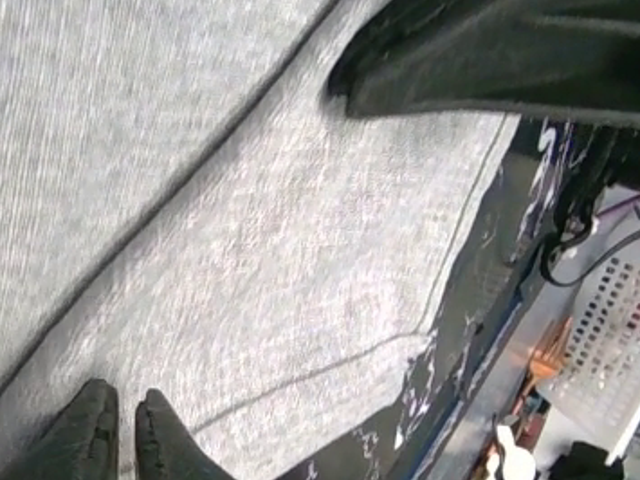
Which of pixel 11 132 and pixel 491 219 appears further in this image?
pixel 491 219

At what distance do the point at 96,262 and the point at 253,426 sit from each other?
0.09m

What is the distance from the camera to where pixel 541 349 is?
0.85m

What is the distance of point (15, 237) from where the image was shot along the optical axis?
10.7 cm

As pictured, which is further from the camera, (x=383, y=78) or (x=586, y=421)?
(x=586, y=421)

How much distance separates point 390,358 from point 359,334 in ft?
0.11

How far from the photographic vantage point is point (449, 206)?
27.6cm

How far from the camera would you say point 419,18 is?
6.64 inches

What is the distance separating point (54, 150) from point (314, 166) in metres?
0.08

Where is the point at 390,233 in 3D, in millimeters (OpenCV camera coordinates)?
(19, -1, 242)

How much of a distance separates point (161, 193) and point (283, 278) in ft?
0.20

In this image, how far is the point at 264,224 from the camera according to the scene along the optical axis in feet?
0.56

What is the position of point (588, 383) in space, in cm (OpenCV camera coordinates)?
(28.5, 15.9, 92.8)

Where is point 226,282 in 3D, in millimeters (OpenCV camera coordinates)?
(-20, 9, 165)

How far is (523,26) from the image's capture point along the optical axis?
174 mm

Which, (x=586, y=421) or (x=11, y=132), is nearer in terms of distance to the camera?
(x=11, y=132)

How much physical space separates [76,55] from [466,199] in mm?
199

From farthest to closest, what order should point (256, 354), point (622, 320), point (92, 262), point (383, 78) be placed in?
1. point (622, 320)
2. point (256, 354)
3. point (383, 78)
4. point (92, 262)

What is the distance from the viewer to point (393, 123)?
0.701 ft

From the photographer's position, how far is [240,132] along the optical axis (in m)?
0.15

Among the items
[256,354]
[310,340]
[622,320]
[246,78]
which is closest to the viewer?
[246,78]

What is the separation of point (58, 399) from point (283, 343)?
0.09 meters

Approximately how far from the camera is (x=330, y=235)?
0.21m
